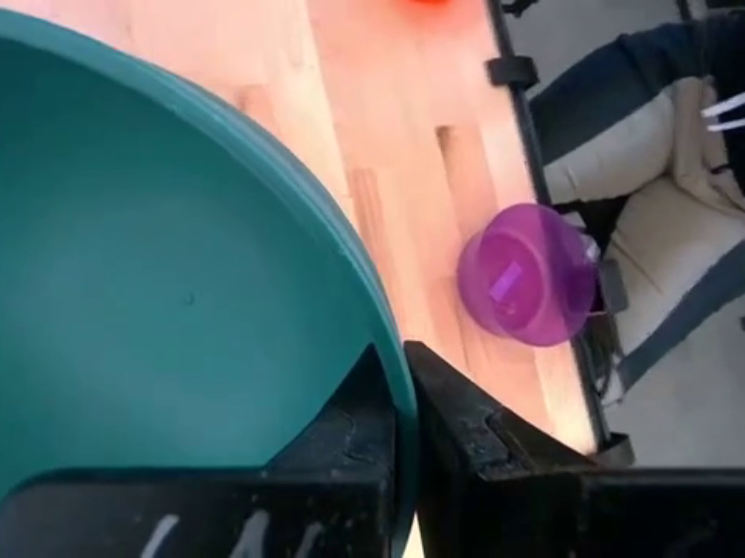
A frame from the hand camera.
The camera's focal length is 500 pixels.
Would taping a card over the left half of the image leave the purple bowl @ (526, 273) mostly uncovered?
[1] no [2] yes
[2] yes
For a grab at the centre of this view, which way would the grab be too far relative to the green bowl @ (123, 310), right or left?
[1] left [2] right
[2] right
